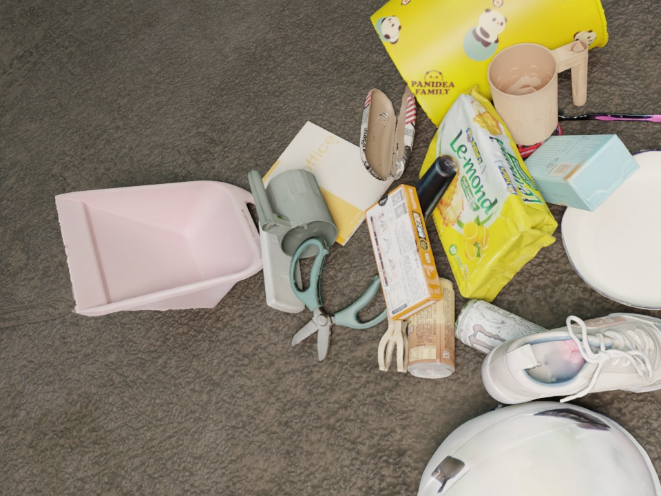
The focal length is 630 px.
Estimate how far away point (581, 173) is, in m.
0.737
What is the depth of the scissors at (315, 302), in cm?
85.4
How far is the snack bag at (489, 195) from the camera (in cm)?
79.8
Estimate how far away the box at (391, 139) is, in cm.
93.0
